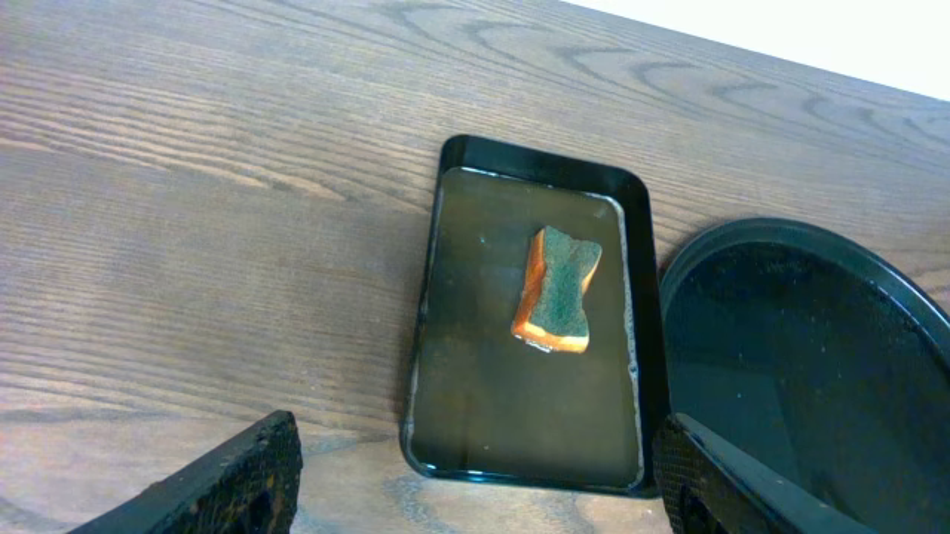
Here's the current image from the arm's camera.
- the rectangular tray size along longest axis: 26.8 cm
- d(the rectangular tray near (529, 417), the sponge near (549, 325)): 6.8 cm
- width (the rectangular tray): 18.8 cm
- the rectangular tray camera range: 34.9 cm
